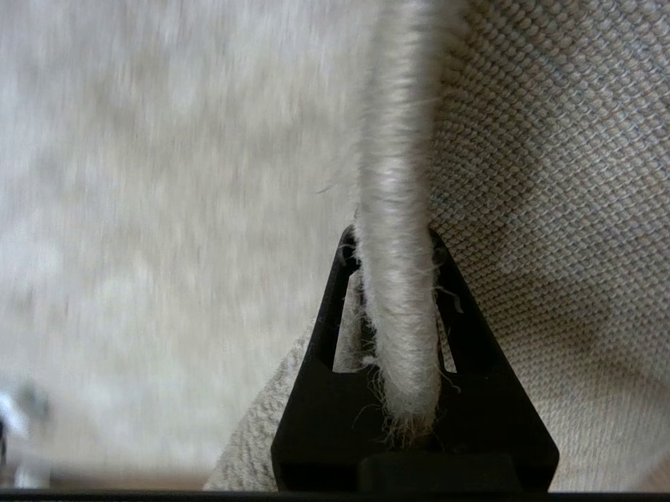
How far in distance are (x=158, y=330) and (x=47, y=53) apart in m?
0.23

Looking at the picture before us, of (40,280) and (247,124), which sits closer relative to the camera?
(247,124)

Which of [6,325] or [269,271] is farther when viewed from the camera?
[6,325]

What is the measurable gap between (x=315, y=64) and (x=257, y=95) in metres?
0.04

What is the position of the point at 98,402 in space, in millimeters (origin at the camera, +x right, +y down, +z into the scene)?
(-286, 184, 559)

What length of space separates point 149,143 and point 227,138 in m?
0.06

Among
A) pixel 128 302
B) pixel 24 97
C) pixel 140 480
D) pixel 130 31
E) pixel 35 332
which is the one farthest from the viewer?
pixel 140 480

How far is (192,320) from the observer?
391 mm

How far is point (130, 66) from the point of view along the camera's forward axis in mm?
272

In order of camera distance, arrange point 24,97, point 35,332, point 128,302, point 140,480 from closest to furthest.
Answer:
point 24,97
point 128,302
point 35,332
point 140,480

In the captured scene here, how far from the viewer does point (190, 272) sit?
1.167 feet

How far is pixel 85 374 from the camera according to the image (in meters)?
0.53

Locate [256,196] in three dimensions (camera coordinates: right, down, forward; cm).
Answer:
(-4.8, -3.4, 29.0)

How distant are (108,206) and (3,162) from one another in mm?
98

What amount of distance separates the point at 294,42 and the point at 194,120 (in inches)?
3.31

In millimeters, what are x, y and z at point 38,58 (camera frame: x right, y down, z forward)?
(-186, -121, 294)

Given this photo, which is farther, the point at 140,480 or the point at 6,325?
the point at 140,480

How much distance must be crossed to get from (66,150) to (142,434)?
38.3 centimetres

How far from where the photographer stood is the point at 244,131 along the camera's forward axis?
0.876 feet

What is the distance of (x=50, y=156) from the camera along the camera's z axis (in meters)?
0.34

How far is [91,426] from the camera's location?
0.61 meters

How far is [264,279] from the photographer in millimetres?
329

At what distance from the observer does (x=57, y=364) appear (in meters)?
0.54
